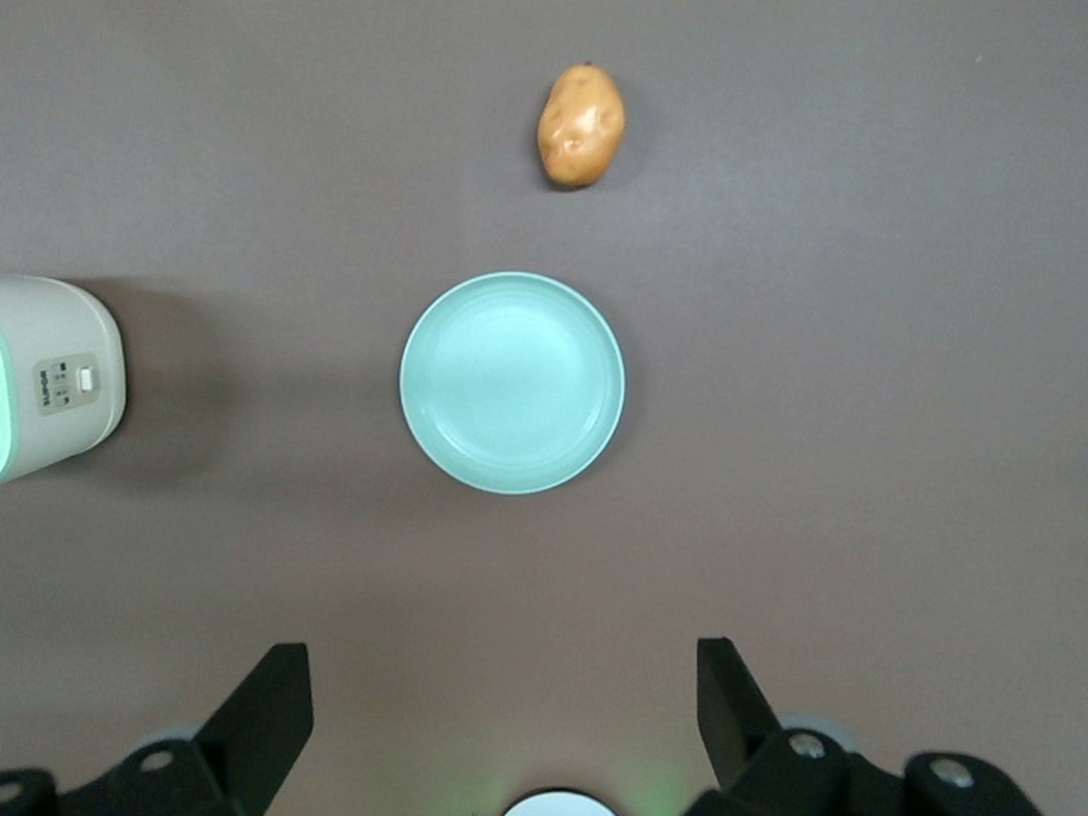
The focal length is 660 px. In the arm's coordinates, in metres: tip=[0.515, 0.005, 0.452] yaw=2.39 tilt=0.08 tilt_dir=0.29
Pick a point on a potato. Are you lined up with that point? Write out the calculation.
Potato: pixel (583, 119)
Where the gripper would land: (563, 369)
Error right in the picture ≈ 0.020 m
Error up in the picture ≈ 0.202 m
Picture right, in the arm's axes = (cos(yaw), sin(yaw)) = (cos(2.39), sin(2.39)) = (-0.731, 0.683)
Picture up, in the arm's axes = (-sin(yaw), cos(yaw)) = (-0.683, -0.731)
Move = error right × picture right + error up × picture up = 0.020 × (-0.731, 0.683) + 0.202 × (-0.683, -0.731) = (-0.153, -0.134) m
Goal = tip + move = (0.515, 0.005) + (-0.153, -0.134) = (0.362, -0.129) m
Length of the move = √((-0.153)² + (-0.134)²) = 0.203 m
Lined up (within 0.02 m)? 0.203 ≥ 0.02, so no
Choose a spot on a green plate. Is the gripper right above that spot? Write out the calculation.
Green plate: pixel (512, 366)
Where the gripper would land: (563, 369)
Error right in the picture ≈ -0.046 m
Error up in the picture ≈ 0.004 m
Picture right, in the arm's axes = (cos(yaw), sin(yaw)) = (cos(2.39), sin(2.39)) = (-0.731, 0.683)
Picture up, in the arm's axes = (-sin(yaw), cos(yaw)) = (-0.683, -0.731)
Move = error right × picture right + error up × picture up = -0.046 × (-0.731, 0.683) + 0.004 × (-0.683, -0.731) = (0.031, -0.034) m
Goal = tip + move = (0.515, 0.005) + (0.031, -0.034) = (0.546, -0.029) m
Length of the move = √(0.031² + (-0.034)²) = 0.046 m
Lined up (within 0.02 m)? 0.046 ≥ 0.02, so no
